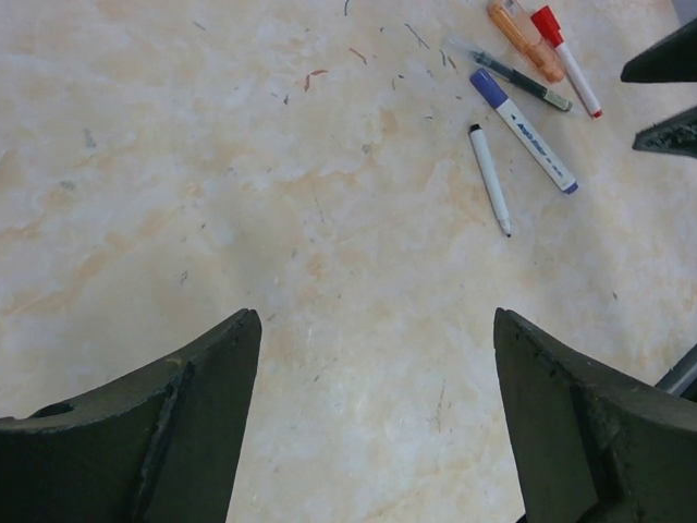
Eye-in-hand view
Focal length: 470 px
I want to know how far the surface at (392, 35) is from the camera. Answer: roughly 328 millimetres
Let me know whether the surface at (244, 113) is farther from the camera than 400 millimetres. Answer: no
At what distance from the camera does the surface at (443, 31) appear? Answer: roughly 348 millimetres
